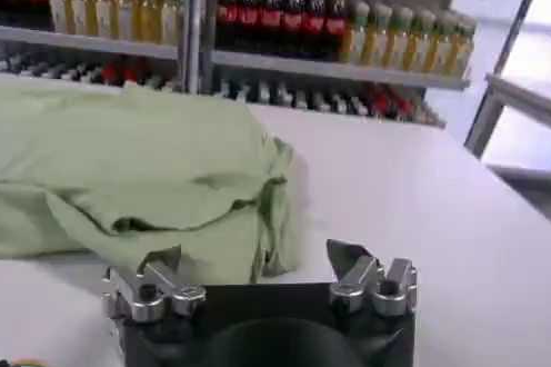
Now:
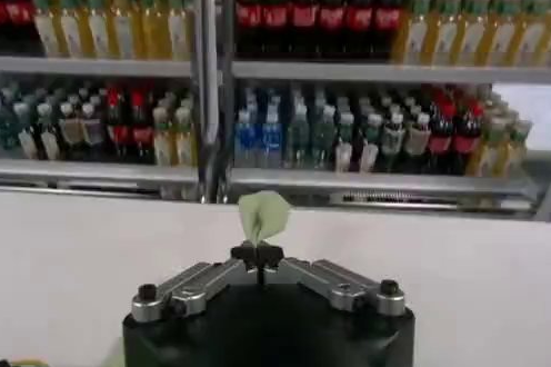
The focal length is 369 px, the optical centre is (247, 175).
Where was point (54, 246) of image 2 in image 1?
[91, 100]
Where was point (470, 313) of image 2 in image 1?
[330, 141]
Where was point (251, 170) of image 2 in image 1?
hidden
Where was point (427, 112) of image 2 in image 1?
[366, 107]
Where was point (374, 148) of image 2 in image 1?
hidden
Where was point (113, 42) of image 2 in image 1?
[114, 25]
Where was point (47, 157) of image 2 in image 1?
hidden
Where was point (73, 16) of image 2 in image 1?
[83, 0]
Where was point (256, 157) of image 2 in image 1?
hidden
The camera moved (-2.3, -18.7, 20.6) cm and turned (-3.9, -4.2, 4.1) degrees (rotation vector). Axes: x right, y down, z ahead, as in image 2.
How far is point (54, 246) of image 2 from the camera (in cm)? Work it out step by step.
Same point in image 1: (91, 100)
Lens distortion: small
Corrected for the turn = (91, 100) rotated by (3.9, 4.2, -4.1) degrees = (114, 86)
Parallax in y = 86 - 246 = -160 px
Pixels from centre = 86 - 175 = -89 px
Depth = (focal length · move down - pixels from centre · move ahead) / parallax = (369 · (-18.7) - (-89) · 20.6) / (-160) = (-6900.3 - (-1833.4)) / (-160) = -5066.9 / (-160) = 31.7 cm
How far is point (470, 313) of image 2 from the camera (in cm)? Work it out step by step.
Same point in image 1: (330, 141)
Lens distortion: small
Corrected for the turn = (330, 141) rotated by (3.9, 4.2, -4.1) degrees = (356, 108)
Parallax in y = 108 - 313 = -205 px
Pixels from centre = 108 - 175 = -67 px
Depth = (focal length · move down - pixels from centre · move ahead) / parallax = (369 · (-18.7) - (-67) · 20.6) / (-205) = (-6900.3 - (-1380.2)) / (-205) = -5520.1 / (-205) = 26.9 cm
